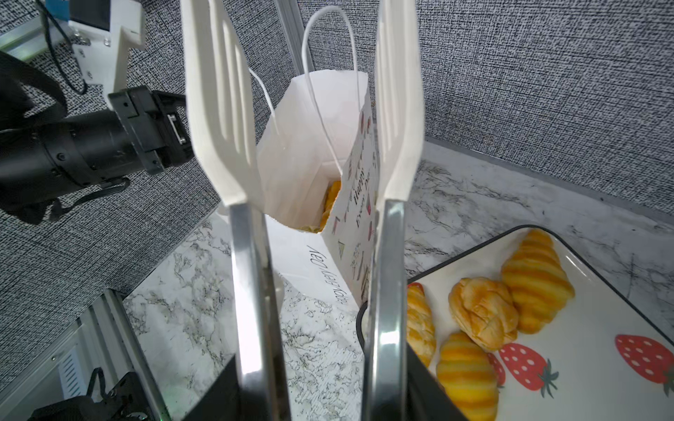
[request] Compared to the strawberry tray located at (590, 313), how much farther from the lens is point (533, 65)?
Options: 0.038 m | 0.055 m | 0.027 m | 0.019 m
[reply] 0.055 m
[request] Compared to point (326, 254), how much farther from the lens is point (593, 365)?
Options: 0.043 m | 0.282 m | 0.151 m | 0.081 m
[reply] 0.081 m
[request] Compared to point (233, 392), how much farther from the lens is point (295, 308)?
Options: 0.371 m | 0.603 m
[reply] 0.371 m
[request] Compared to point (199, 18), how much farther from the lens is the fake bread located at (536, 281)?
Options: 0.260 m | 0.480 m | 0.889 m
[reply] 0.260 m
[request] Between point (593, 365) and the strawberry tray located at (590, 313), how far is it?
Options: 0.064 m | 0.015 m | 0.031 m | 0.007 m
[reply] 0.064 m
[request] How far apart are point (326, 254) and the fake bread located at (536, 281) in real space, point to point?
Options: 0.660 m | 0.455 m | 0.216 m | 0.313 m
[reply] 0.313 m
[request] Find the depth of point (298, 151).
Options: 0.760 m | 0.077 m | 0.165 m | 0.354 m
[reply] 0.354 m
